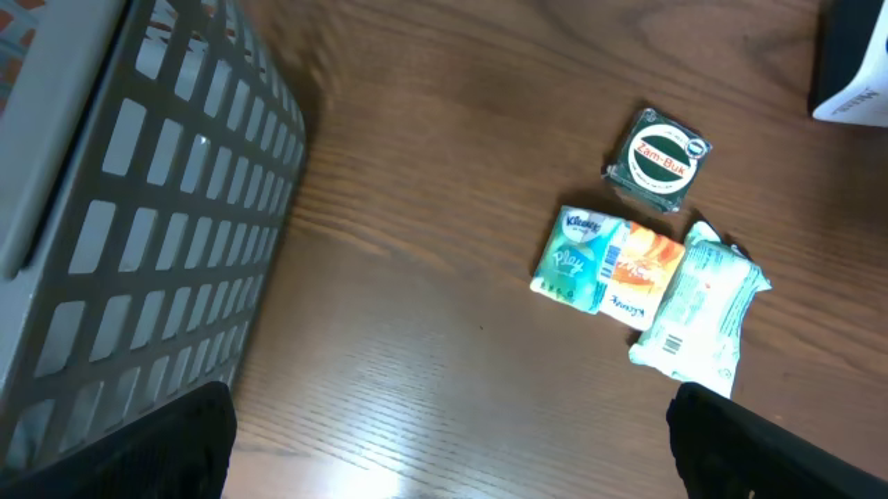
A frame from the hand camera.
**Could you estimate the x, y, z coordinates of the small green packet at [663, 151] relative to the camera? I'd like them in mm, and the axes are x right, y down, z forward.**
(173, -78, 358)

